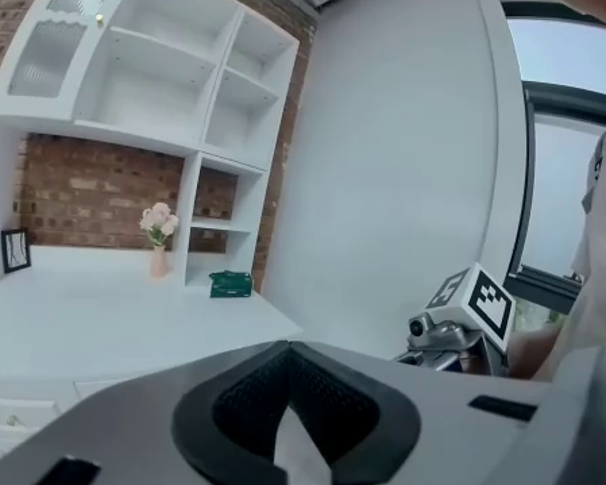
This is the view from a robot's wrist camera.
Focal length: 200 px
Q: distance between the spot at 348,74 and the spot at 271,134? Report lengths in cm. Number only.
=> 60.1
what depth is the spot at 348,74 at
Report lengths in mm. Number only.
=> 906
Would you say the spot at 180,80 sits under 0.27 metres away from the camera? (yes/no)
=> no
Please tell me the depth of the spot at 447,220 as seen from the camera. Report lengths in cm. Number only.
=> 64.2
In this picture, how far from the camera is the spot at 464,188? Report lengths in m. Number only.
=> 0.598
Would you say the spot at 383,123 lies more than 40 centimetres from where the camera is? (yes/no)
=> yes
